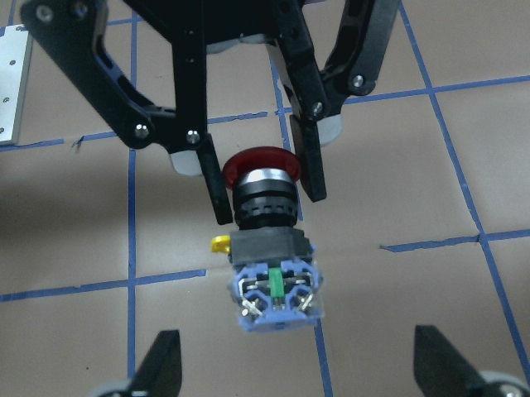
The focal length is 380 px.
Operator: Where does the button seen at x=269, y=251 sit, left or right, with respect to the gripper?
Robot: left
